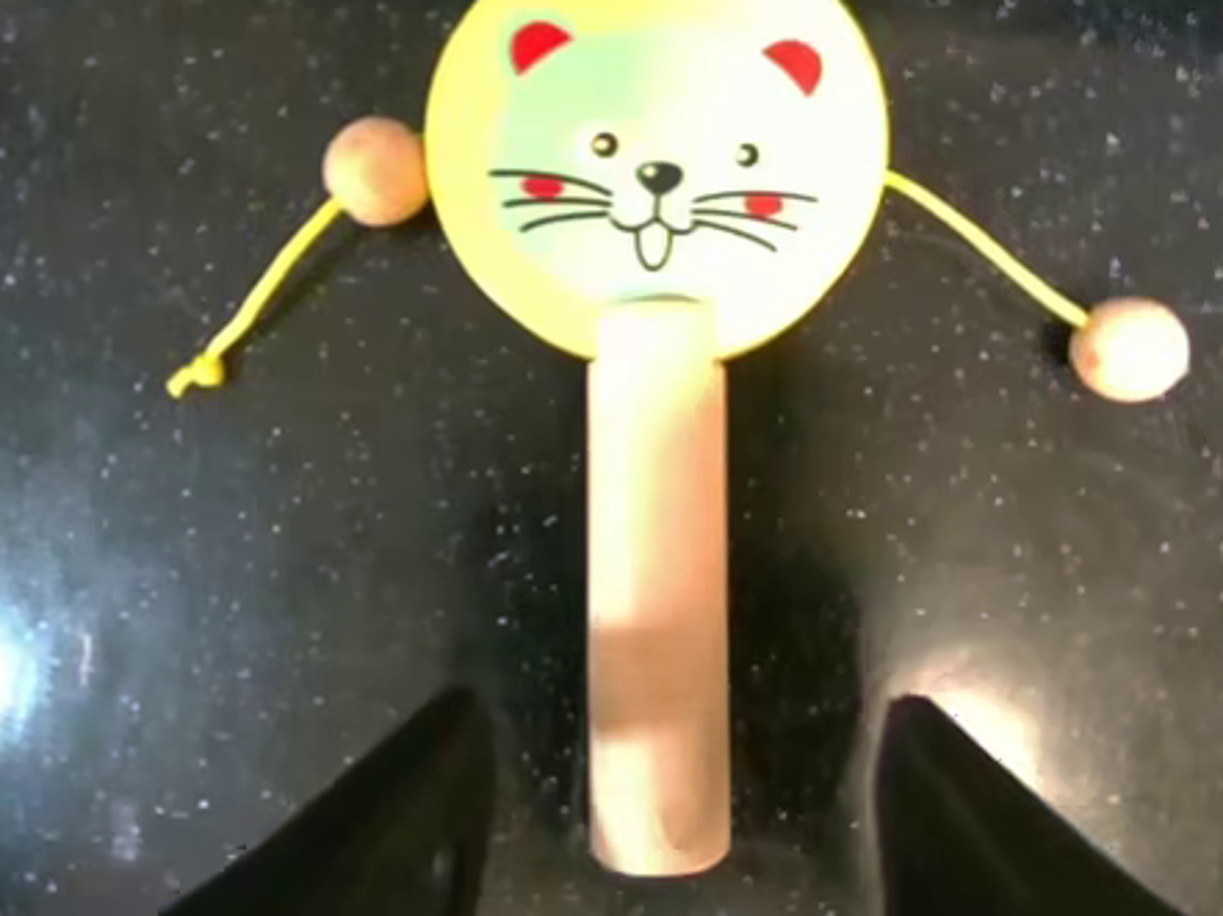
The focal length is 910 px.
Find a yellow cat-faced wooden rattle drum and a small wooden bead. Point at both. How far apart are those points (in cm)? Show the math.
Yellow cat-faced wooden rattle drum: at (654, 178), depth ≈ 9.7 cm
Small wooden bead: at (372, 170), depth ≈ 9.6 cm
Gap in the image plane ≈ 3.0 cm
Depth gap = 9.7 − 9.6 = 0.1 cm
Distance = √(gap in the image plane² + depth gap²) = √(3.0² + 0.1²) = 3.0 cm
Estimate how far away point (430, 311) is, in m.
0.109
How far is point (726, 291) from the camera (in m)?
0.098
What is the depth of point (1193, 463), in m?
0.110
